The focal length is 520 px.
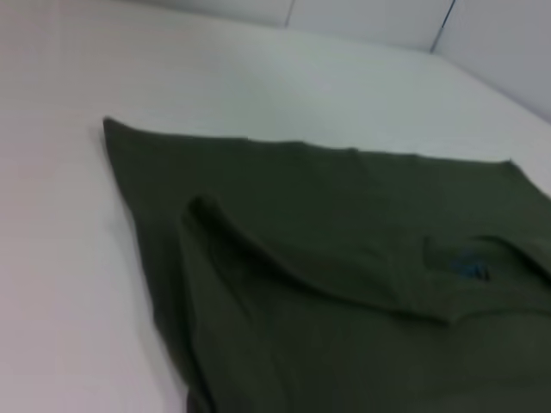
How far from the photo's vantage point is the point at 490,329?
1.254 ft

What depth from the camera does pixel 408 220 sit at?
1.599ft

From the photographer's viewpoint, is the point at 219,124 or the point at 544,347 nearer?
the point at 544,347

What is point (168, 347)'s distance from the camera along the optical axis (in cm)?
28.9

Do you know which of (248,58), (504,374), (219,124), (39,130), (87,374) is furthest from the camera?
(248,58)

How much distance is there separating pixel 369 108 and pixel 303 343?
0.488 metres

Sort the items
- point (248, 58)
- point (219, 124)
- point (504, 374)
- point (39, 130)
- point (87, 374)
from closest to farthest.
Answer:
point (87, 374), point (504, 374), point (39, 130), point (219, 124), point (248, 58)

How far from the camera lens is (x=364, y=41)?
42.56 inches

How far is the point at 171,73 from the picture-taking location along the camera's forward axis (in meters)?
0.631

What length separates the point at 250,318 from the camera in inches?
12.67

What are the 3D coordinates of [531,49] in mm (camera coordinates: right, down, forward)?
(484, -297, 979)

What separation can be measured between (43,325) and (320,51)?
2.488 feet

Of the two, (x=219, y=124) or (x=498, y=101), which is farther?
(x=498, y=101)

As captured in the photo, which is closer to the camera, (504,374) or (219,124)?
(504,374)

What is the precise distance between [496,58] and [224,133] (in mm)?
745

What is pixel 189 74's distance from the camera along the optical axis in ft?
2.116

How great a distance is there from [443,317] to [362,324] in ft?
0.232

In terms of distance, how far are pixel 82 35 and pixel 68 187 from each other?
1.116 feet

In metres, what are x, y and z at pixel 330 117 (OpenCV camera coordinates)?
(0.076, -0.116, 0.660)

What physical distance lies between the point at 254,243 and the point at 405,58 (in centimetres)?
80.2

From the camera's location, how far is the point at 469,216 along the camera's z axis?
0.533 metres

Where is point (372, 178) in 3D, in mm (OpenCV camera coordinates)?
(106, -32, 544)

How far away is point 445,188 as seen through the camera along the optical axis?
1.879ft
